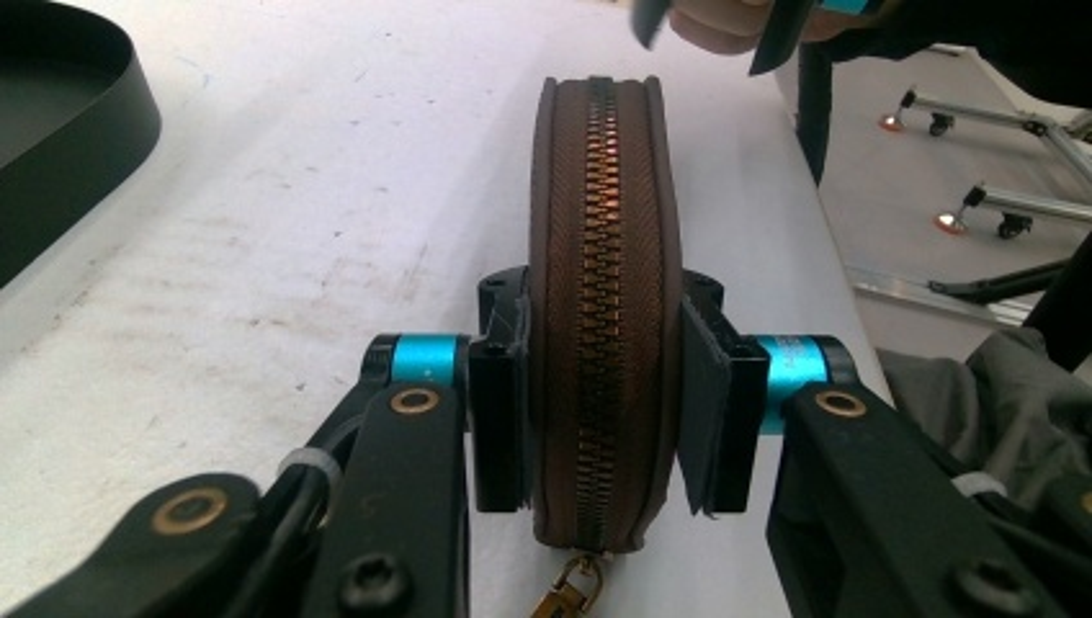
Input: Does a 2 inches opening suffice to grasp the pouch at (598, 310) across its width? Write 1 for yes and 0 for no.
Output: 1
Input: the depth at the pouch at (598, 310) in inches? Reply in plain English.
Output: 3.5 inches, roughly.
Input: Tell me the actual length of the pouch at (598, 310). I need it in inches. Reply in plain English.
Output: close to 3.6 inches
